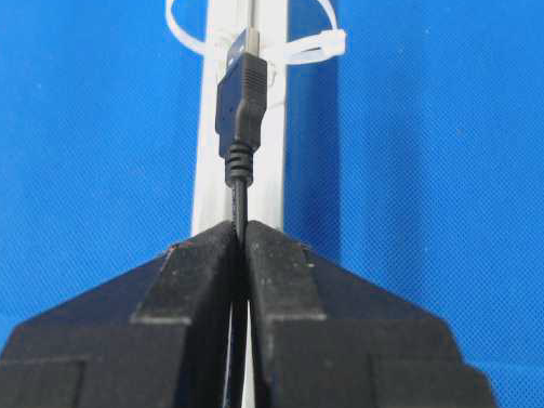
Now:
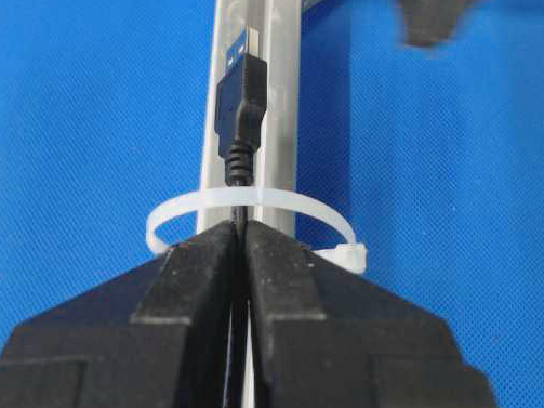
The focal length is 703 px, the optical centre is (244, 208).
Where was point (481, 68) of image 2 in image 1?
out of view
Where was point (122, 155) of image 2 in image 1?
out of view
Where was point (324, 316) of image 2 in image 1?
on the gripper
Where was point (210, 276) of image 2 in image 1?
on the gripper
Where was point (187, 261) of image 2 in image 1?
on the gripper
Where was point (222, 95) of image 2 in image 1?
on the gripper
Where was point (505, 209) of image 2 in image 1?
[469, 32]
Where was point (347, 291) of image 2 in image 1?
on the gripper
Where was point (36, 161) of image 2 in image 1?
[67, 0]
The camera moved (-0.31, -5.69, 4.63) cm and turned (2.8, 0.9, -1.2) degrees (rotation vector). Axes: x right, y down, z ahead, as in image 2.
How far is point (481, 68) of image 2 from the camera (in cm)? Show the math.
In image 1: out of view, so can't triangulate
Depth ≈ 27.5 cm
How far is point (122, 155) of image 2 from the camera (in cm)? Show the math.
In image 1: out of view, so can't triangulate
Depth ≈ 25.1 cm
